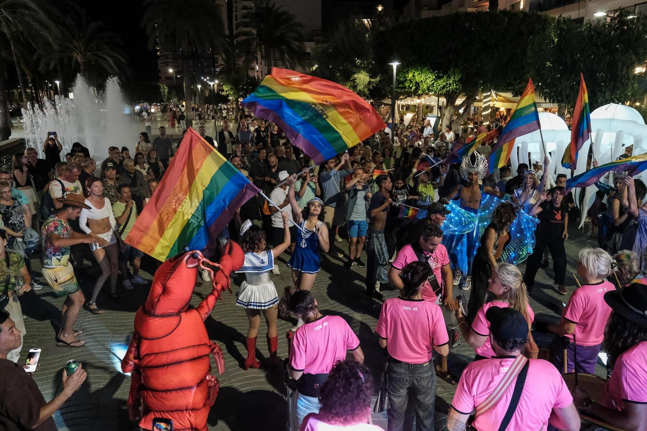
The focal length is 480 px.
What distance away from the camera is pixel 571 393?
10.9 ft

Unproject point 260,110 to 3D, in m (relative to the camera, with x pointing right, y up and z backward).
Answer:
(-0.80, 1.34, -6.07)

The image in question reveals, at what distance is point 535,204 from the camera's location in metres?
7.26

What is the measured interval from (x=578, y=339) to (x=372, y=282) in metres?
3.60

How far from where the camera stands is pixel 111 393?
5045 mm

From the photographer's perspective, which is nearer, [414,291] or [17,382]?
[17,382]

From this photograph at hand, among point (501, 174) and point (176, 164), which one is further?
point (501, 174)

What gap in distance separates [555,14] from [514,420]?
146 feet

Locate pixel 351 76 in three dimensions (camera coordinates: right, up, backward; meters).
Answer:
(2.01, 9.85, -33.82)

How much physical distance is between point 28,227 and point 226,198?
459 cm

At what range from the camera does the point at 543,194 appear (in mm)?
7177

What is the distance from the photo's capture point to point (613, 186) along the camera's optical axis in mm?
8401

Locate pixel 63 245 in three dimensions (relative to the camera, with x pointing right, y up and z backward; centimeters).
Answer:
(-308, -36, -569)

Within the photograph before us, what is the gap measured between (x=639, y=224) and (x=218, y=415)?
5791 millimetres

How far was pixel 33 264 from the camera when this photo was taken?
29.0ft

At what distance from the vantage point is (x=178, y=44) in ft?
110

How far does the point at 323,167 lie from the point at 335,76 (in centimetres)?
2654

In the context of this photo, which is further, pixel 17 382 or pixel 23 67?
pixel 23 67

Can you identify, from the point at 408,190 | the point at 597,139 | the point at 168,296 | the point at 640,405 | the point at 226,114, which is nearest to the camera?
the point at 640,405

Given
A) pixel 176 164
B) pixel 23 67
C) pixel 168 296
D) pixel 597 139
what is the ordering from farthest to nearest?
1. pixel 23 67
2. pixel 597 139
3. pixel 176 164
4. pixel 168 296

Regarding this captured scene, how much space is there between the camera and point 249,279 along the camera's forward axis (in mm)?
5216

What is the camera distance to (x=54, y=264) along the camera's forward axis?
569cm

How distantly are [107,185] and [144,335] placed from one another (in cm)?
519
